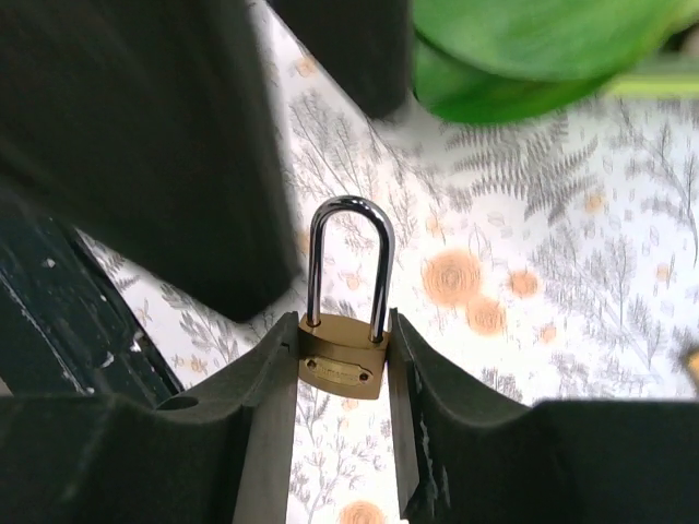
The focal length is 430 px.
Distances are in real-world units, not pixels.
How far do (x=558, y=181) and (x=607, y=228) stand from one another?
0.173 feet

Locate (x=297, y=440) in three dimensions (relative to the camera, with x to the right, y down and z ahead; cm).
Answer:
(-4.4, 14.5, 35.7)

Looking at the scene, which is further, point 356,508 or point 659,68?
point 356,508

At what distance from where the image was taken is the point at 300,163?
0.330m

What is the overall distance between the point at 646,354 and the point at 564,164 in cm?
16.4

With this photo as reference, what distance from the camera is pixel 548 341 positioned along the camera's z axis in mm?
337

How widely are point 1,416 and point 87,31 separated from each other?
3.3 cm

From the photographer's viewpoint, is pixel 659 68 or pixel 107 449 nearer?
pixel 107 449

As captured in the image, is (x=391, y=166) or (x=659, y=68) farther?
(x=391, y=166)

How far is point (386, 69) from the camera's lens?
125mm

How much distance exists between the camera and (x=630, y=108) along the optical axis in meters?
0.314

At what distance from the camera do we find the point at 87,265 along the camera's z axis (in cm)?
35.0

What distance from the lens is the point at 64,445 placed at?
3.2cm

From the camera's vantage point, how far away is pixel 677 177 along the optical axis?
318 millimetres

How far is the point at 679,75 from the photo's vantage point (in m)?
0.234

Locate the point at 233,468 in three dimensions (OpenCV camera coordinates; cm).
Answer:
(-1.7, 2.9, 6.2)

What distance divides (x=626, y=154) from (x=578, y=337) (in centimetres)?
14.4

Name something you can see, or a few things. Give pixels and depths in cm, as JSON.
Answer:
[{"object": "brass padlock", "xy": [345, 366], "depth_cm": 13.8}, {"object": "steel shackle", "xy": [350, 257], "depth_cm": 33.7}]
